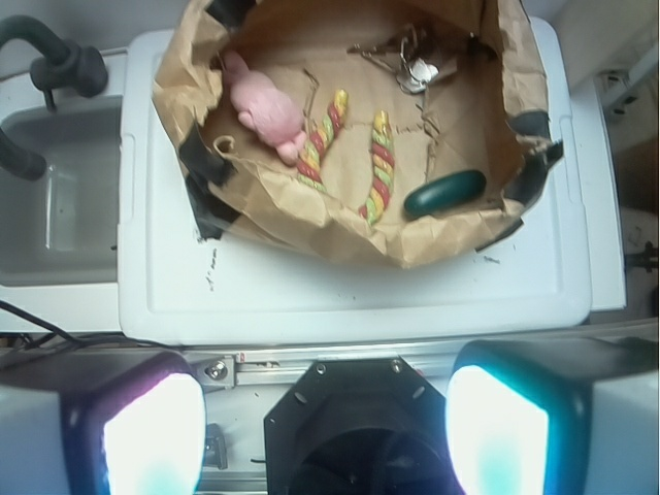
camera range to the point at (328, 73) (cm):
30.4
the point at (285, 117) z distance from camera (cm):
26.7
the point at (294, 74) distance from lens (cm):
30.5
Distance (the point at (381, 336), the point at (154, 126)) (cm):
27.7
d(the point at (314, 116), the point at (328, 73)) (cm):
4.4
